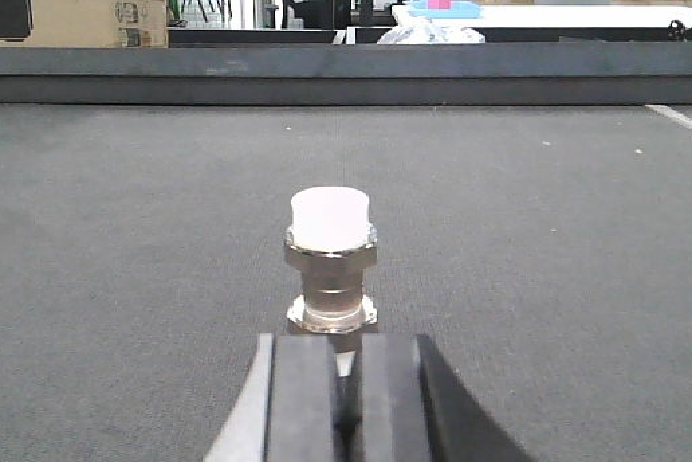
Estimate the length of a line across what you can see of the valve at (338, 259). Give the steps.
Physical size ≈ 4.4 cm
Edges: (286, 259), (376, 259)
Size in the image = 376 − 286 = 90 px
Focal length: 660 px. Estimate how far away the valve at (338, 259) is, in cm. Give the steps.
Depth = focal length × physical size ÷ size in the image = 660 × 4.4 ÷ 90 = 32.3 cm
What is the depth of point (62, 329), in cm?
39.5
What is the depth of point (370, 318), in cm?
33.0
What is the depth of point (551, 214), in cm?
57.2
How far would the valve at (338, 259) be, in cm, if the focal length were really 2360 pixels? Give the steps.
Depth = focal length × physical size ÷ size in the image = 2360 × 4.4 ÷ 90 = 115.4 cm
